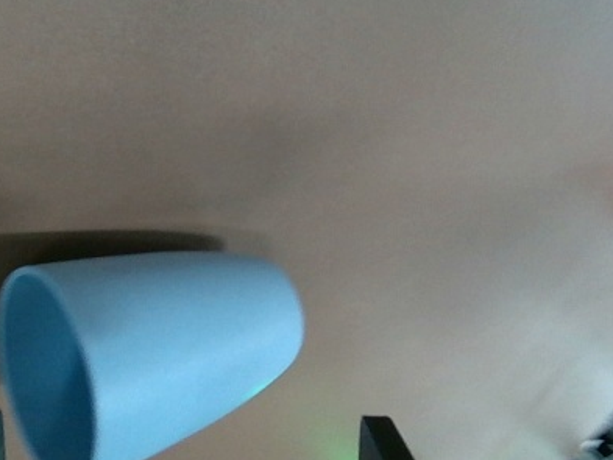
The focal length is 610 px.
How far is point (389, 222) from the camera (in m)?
0.324
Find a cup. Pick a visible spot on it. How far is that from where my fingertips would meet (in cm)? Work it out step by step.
Where the fingertips would meet: at (182, 448), depth ≈ 16.4 cm
Cup: at (127, 353), depth ≈ 17.0 cm
Forward = object depth - fingertip depth = 17.0 - 16.4 = 0.6 cm
Right of the fingertips ≈ -1.6 cm
Down from the fingertips ≈ -2.5 cm
Distance = √(forward² + right² + down²) = √(0.6² + (-1.6)² + (-2.5)²) = 3.0 cm
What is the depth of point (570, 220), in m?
0.469
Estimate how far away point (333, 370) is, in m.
0.391
